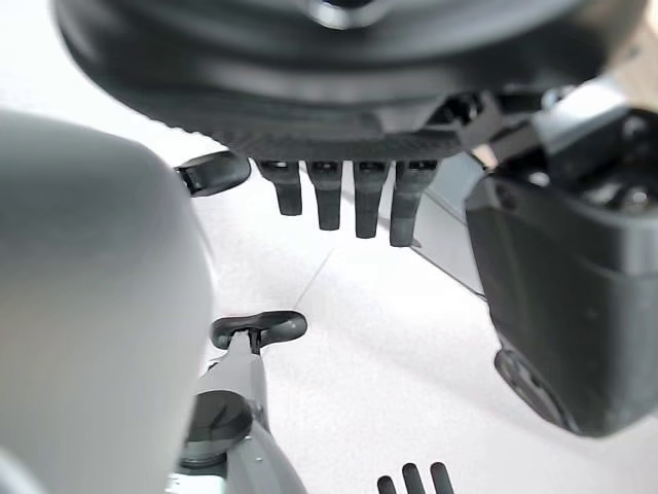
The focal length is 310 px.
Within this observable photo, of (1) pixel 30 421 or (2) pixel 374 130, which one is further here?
(1) pixel 30 421

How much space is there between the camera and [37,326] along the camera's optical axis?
13.0 cm

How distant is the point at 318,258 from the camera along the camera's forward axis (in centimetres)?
66.0

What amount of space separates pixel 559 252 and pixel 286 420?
26.72 inches

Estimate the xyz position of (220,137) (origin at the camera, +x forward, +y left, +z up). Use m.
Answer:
(0.065, 0.025, 0.025)

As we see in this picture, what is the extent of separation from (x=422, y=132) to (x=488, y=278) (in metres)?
0.044

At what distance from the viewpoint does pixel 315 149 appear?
7.3 centimetres

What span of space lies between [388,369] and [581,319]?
686 millimetres

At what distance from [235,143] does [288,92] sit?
22 mm

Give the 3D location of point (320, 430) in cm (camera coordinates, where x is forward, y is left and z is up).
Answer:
(65.8, 4.9, -36.4)

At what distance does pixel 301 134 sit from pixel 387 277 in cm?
66.1

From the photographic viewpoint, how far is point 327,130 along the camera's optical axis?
0.203 ft

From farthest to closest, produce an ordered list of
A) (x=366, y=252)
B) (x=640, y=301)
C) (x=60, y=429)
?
(x=366, y=252) → (x=60, y=429) → (x=640, y=301)

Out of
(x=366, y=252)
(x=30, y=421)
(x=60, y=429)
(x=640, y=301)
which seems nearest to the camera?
(x=640, y=301)

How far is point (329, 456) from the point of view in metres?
0.663

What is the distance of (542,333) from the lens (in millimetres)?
79

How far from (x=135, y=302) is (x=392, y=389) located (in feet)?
2.165

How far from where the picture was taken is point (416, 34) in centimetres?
4.3

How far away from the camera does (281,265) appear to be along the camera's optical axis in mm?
635

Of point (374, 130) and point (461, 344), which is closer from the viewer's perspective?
point (374, 130)

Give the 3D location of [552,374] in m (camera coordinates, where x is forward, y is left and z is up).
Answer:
(0.085, -0.057, -0.032)

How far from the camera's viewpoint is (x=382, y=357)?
2.316 feet

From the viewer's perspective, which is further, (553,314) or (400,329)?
(400,329)
